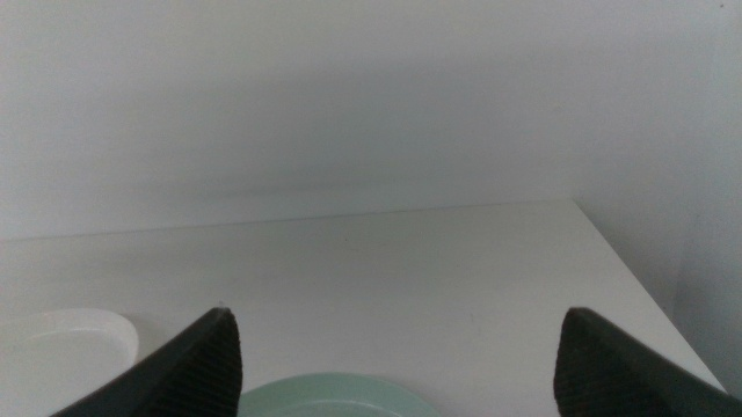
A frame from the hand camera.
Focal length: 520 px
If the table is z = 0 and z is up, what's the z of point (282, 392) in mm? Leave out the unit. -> 18
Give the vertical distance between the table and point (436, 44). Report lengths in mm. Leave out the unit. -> 200
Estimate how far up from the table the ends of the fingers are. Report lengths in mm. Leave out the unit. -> 188
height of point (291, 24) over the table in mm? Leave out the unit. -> 235
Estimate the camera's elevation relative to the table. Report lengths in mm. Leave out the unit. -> 264
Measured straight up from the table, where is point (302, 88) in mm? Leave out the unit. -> 165
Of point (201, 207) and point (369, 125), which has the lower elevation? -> point (201, 207)
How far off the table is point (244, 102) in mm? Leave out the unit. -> 154
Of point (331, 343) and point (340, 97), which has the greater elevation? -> point (340, 97)
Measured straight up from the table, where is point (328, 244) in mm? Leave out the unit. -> 0
